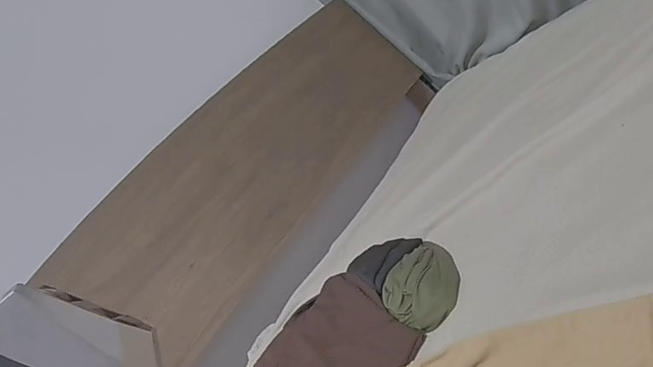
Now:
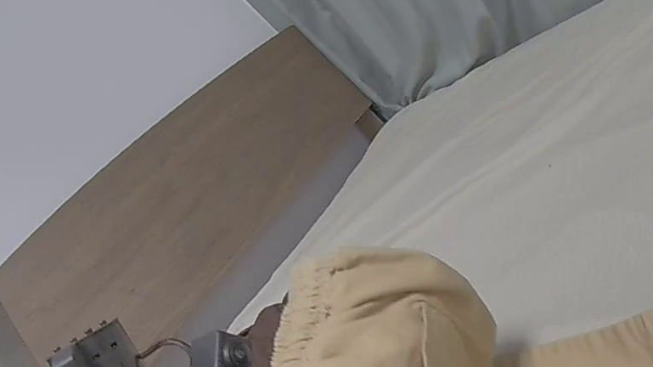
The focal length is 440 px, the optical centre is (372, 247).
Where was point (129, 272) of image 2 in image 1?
[187, 248]
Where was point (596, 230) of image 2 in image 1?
out of view
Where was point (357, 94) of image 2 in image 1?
[407, 64]
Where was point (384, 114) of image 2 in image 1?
[434, 83]
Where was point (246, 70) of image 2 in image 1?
[295, 44]
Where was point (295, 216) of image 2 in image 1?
[350, 188]
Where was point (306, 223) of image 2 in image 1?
[361, 195]
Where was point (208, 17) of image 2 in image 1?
out of view
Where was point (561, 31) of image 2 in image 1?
out of view
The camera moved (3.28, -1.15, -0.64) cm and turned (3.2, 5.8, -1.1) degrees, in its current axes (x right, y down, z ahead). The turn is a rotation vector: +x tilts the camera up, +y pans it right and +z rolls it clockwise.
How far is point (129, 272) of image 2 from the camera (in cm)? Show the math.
Match in image 1: (187, 248)
Lens distortion: too large to triangulate
Depth by eye ≈ 93.4 cm
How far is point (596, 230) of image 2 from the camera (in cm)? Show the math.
Match in image 1: out of view, so can't triangulate
Depth by eye ≈ 39.4 cm
